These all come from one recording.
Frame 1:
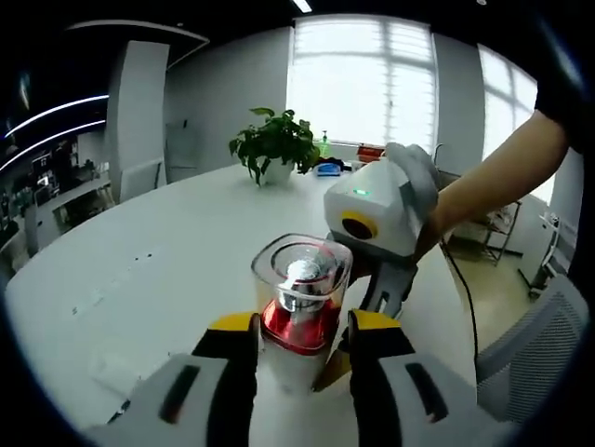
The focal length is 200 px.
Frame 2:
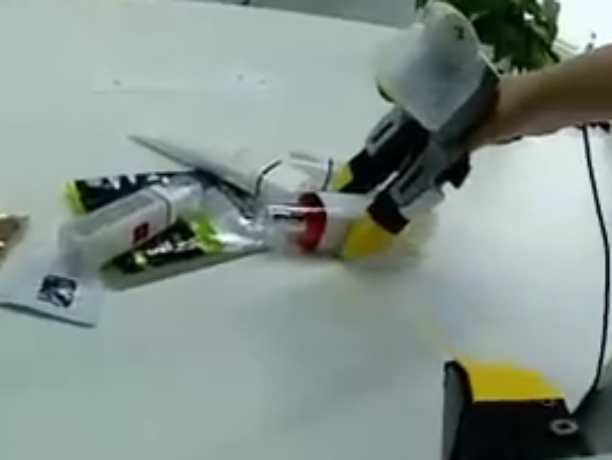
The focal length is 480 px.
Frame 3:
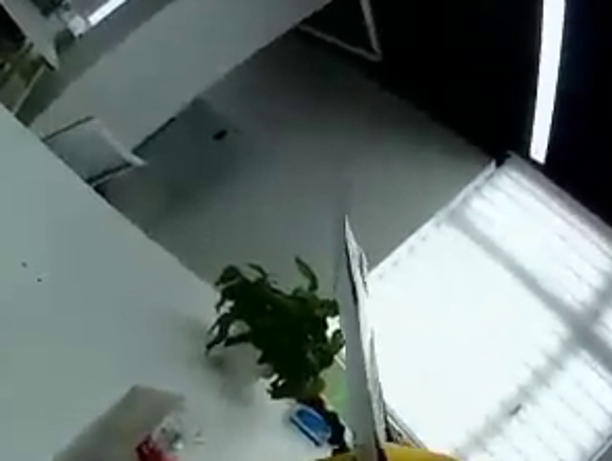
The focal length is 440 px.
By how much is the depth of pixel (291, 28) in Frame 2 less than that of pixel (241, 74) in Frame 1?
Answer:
89.6 cm
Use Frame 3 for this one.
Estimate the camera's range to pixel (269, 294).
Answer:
105.1 cm
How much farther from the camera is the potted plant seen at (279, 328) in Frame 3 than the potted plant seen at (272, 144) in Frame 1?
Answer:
33.0 cm
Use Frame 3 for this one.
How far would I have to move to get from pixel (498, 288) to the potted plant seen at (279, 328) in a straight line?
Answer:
187.2 cm
